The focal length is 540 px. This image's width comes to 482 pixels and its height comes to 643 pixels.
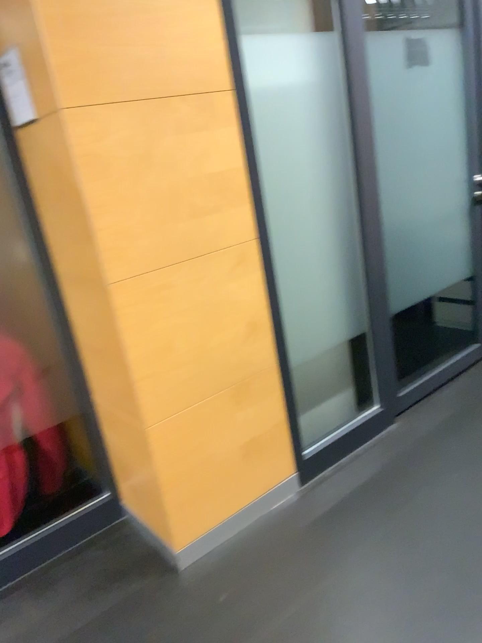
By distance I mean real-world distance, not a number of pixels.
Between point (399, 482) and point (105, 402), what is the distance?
122cm

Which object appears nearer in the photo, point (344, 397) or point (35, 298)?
point (35, 298)

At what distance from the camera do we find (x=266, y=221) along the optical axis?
2.09 m

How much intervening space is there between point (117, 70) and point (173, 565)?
1649mm

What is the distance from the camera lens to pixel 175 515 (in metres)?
1.90

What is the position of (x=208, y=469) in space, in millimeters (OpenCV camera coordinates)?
(-115, 567, 1967)

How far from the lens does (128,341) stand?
5.53 feet

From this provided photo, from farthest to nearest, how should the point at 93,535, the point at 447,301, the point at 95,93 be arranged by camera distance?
1. the point at 447,301
2. the point at 93,535
3. the point at 95,93

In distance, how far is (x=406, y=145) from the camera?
2.50 m

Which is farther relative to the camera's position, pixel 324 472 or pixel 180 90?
pixel 324 472

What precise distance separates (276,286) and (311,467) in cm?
80

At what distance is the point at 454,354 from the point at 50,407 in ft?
7.61

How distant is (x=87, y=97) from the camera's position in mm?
1498

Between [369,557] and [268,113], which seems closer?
[369,557]

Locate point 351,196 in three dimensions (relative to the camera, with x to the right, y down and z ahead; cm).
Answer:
(47, -50, 227)

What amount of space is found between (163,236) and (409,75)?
150 centimetres

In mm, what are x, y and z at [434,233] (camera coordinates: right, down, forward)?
(991, -412, 2742)

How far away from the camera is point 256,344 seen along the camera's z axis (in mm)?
2021

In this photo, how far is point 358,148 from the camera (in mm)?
2215

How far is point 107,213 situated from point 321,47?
113 cm

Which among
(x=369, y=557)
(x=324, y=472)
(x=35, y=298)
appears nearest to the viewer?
(x=369, y=557)

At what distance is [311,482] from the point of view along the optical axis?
230cm

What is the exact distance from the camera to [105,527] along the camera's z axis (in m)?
2.24
